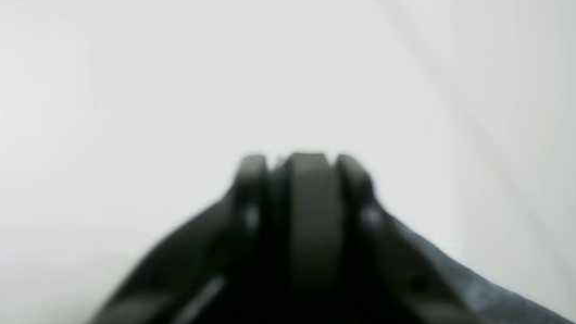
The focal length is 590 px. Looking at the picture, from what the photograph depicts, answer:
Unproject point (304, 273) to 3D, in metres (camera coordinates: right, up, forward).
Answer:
(0.003, -0.018, 0.095)

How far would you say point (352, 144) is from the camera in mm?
230

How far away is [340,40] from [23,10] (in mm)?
126

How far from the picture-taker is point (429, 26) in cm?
29.8

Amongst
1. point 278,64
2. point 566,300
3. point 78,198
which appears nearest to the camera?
point 78,198

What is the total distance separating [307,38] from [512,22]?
19.0 centimetres

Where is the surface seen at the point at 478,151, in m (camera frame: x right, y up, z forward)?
(0.094, 0.004, 0.293)

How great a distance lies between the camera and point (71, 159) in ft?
0.500

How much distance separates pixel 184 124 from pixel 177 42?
2.7 centimetres

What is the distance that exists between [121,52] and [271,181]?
8.3 cm

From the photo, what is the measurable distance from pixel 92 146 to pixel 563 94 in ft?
1.078

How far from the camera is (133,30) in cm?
17.9

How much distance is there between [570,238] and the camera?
1.103 ft

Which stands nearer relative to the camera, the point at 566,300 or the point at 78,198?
the point at 78,198

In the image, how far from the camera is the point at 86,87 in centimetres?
16.3

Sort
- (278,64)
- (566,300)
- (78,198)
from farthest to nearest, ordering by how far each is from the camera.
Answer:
(566,300) → (278,64) → (78,198)

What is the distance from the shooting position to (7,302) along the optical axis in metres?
0.131

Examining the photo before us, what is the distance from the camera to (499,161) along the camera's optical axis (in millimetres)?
305

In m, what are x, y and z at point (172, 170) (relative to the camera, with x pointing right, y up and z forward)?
(-0.034, -0.003, 0.172)

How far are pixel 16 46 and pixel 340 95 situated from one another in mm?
121

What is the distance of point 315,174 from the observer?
108 millimetres
